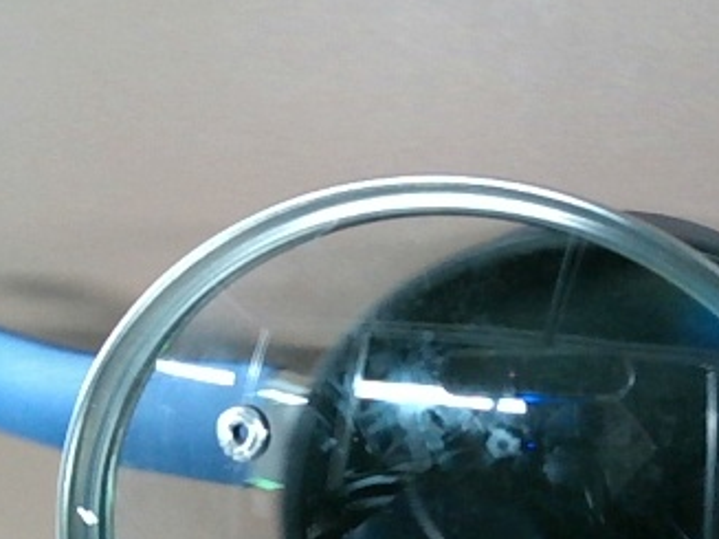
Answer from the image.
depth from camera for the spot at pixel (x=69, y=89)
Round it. 32 centimeters.
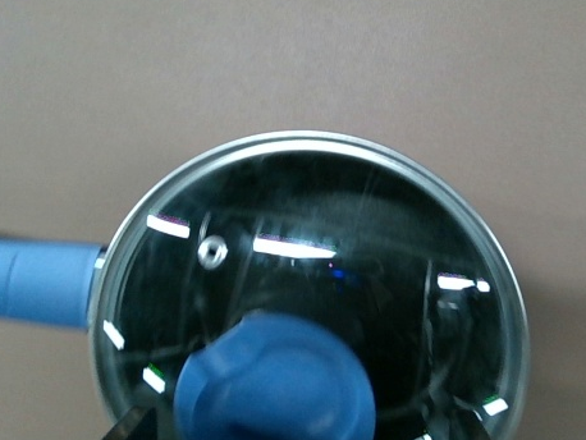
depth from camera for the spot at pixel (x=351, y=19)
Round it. 26 centimeters.
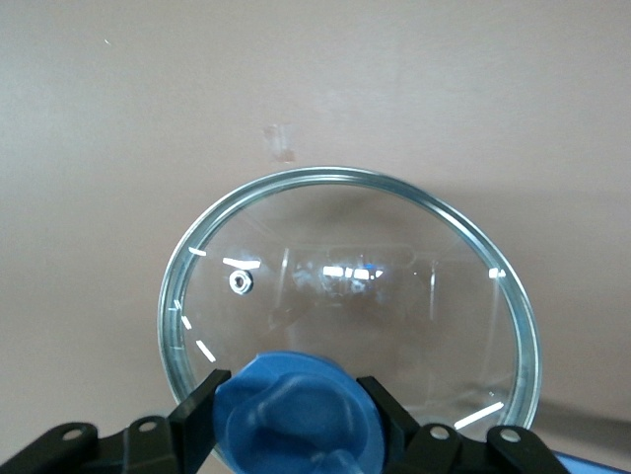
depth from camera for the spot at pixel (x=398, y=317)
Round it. 28 centimeters.
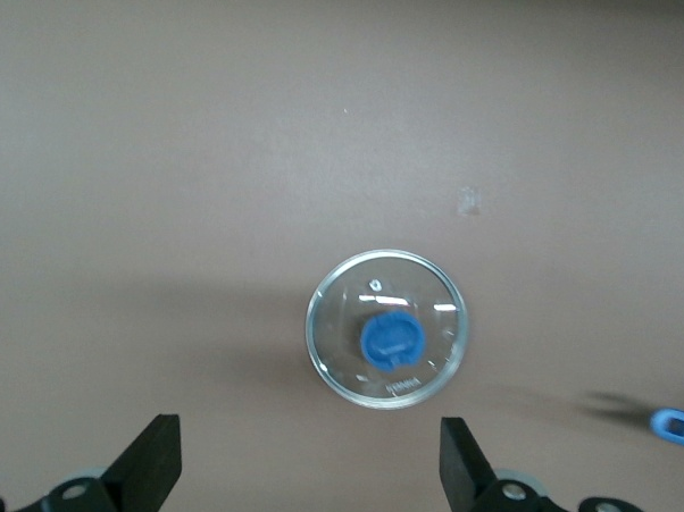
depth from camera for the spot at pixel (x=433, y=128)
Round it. 46 centimeters.
